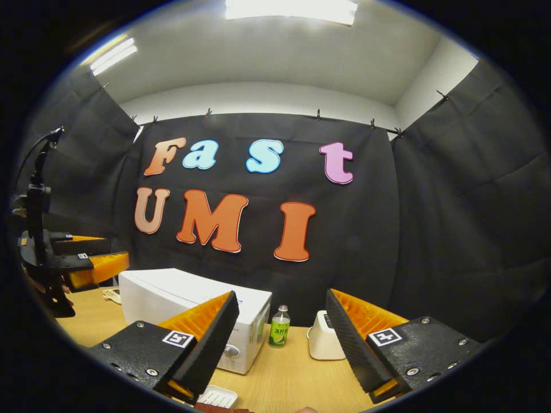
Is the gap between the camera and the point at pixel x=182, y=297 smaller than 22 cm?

no

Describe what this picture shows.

A fisheye view shows two black and orange gripper fingers over a wooden table with white objects and a bottle, in front of a black curtain bearing colourful letters.

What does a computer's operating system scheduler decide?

It decides which process or thread runs on the processor and when.

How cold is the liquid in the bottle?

I can't tell its temperature from a photo.

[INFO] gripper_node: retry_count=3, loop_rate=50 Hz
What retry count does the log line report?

3

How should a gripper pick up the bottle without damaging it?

Grip its sides gently, keeping it upright.

